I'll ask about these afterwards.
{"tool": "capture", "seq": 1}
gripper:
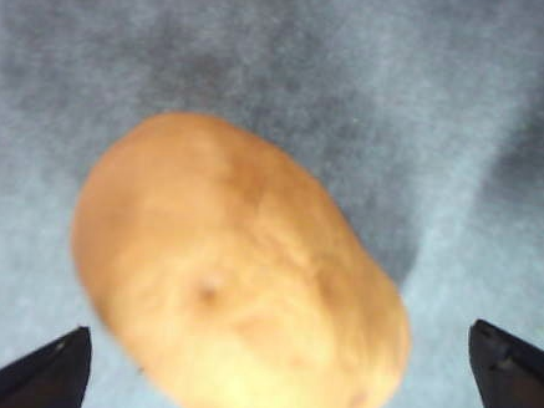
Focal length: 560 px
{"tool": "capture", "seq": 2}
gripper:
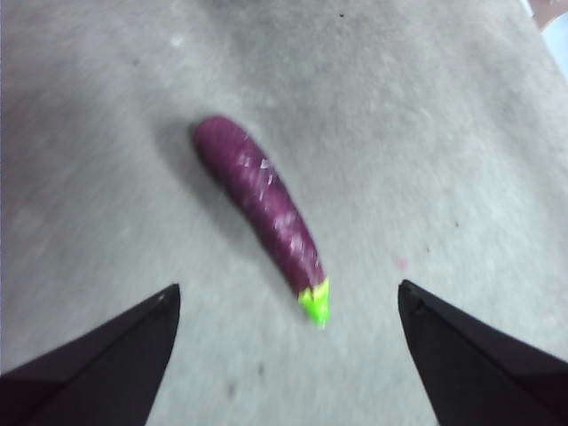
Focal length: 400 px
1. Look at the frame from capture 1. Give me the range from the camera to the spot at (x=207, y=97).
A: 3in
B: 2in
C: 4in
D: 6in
D
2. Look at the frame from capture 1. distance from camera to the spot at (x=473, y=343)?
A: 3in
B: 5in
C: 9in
B
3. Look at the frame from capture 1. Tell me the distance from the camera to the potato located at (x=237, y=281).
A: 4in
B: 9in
A
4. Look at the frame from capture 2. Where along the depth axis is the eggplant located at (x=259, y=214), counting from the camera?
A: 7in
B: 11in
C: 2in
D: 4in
B
